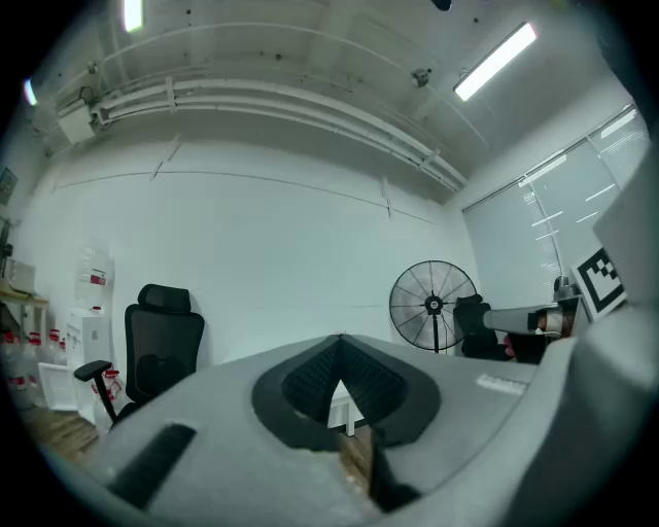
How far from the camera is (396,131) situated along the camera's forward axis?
4.067 ft

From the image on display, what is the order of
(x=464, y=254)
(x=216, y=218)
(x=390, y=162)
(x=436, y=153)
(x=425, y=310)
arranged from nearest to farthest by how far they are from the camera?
(x=216, y=218)
(x=425, y=310)
(x=436, y=153)
(x=464, y=254)
(x=390, y=162)

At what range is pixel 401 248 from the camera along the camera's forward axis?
5.148 ft

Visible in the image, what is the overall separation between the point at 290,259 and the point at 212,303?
612 mm

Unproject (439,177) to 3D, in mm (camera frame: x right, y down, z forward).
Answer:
(1480, -1176, 1760)

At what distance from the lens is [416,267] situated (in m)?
1.29

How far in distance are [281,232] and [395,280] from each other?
111.5 cm

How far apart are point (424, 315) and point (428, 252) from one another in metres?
0.88

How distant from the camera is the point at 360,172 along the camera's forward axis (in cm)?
169.6

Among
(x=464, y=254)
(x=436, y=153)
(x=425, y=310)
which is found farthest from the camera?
(x=464, y=254)

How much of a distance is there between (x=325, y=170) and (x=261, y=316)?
4.902 ft

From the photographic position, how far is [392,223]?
5.327 ft

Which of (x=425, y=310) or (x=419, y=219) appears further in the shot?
(x=419, y=219)

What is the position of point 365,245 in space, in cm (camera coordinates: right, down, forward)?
(29.6, -15.0, 140.0)

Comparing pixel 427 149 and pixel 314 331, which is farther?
pixel 427 149

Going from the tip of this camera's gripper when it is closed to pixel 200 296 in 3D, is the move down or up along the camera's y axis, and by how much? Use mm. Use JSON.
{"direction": "down", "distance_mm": 175}

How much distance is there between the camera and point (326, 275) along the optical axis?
46.84 inches

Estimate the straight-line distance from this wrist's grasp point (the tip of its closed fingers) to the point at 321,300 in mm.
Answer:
1042

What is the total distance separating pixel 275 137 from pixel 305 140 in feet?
1.14

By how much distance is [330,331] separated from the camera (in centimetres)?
107.8

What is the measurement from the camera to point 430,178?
2423 mm

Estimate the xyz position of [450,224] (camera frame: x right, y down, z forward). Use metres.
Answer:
(1.850, -0.582, 2.072)

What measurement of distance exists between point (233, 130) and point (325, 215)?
1.49 meters

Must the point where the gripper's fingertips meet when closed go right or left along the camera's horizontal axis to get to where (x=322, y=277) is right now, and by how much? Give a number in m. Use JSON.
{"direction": "left", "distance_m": 0.083}

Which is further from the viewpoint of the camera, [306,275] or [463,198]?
[463,198]

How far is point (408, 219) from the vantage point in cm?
175.5

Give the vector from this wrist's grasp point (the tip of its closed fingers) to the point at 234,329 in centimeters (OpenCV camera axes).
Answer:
(-63.6, 38.2, 74.0)
